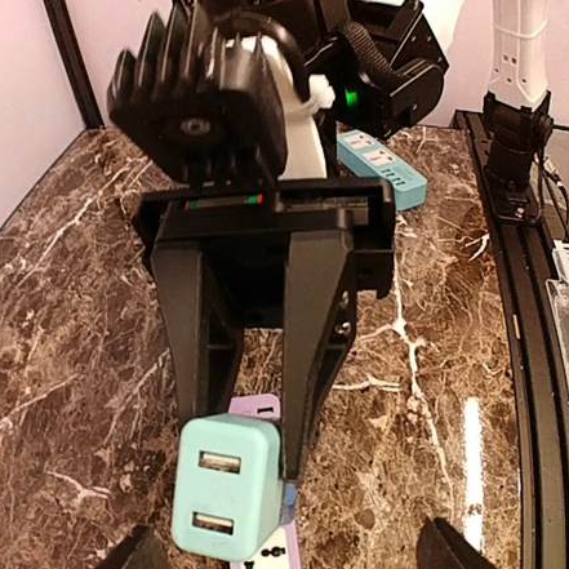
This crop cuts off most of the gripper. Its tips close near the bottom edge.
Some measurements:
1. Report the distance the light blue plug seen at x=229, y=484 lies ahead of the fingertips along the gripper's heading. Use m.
Only counting the approach direction, the light blue plug seen at x=229, y=484 is forward of the fingertip plane by 0.022 meters.
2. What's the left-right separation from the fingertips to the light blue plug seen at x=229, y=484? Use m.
Relative to the jaws, the side-to-side position of the light blue plug seen at x=229, y=484 is 0.017 meters left.
